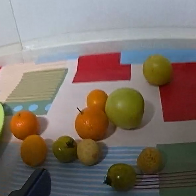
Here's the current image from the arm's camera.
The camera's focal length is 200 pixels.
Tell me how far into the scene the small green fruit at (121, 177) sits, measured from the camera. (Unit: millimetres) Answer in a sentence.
From the lens, the small green fruit at (121, 177) is about 181 millimetres away.
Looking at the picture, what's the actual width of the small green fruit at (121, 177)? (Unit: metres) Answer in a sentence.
From the image, the width of the small green fruit at (121, 177) is estimated at 0.029 metres.
